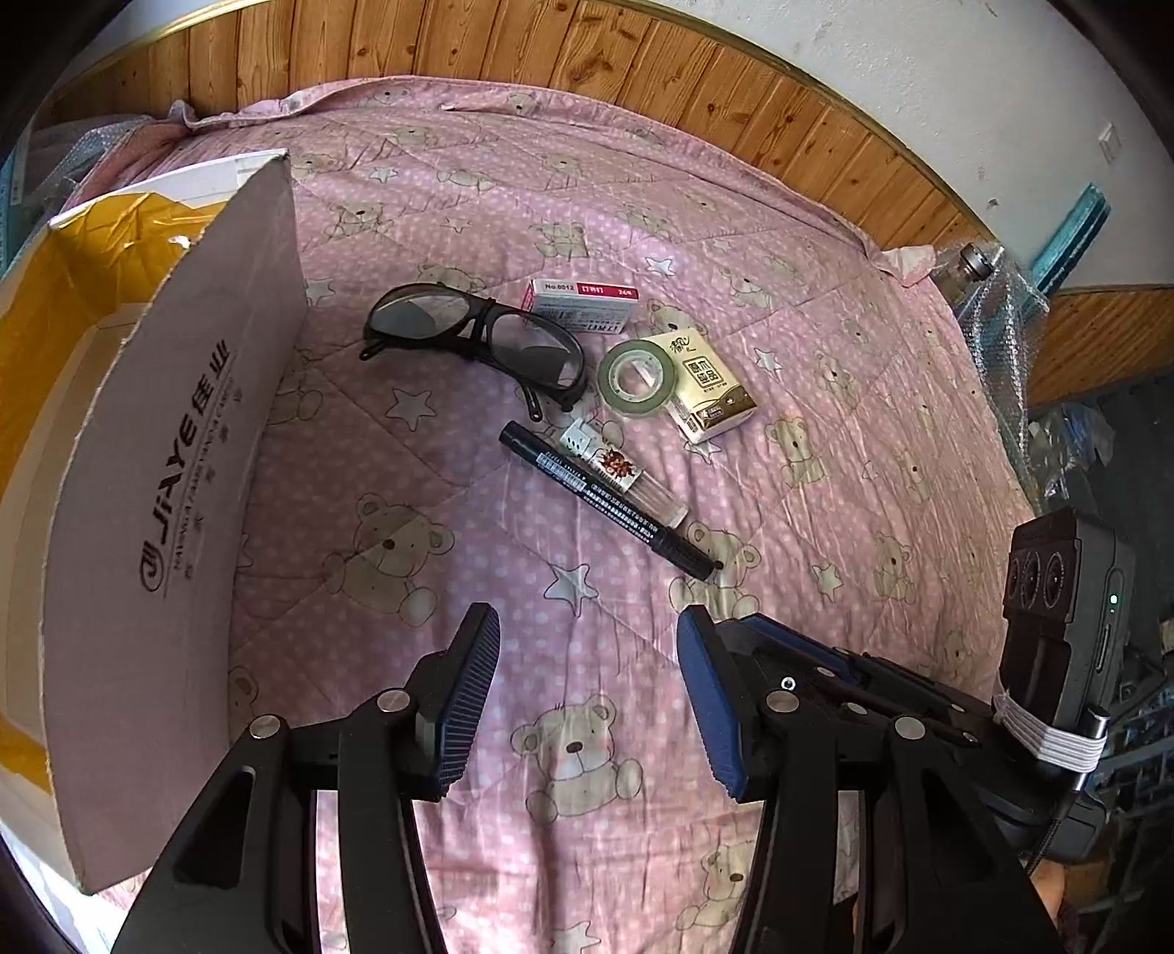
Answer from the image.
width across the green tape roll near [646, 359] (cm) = 5
